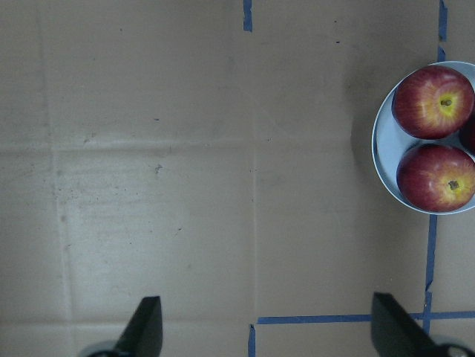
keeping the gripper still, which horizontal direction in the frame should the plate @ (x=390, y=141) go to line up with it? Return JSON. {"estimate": "left"}
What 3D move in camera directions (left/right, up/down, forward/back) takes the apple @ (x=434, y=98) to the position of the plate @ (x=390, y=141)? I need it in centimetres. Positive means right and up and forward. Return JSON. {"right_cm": -1.7, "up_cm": -3.8, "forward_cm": 6.8}
